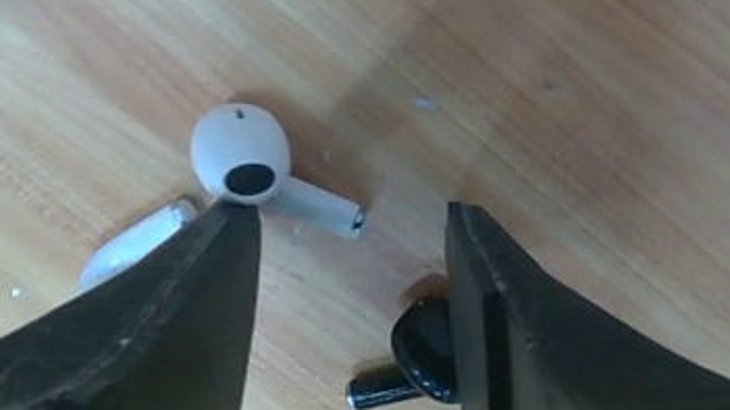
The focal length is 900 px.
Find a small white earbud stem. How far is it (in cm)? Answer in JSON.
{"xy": [304, 200], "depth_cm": 15.2}
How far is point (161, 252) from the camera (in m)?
0.113
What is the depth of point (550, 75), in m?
0.138
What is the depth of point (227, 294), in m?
0.128
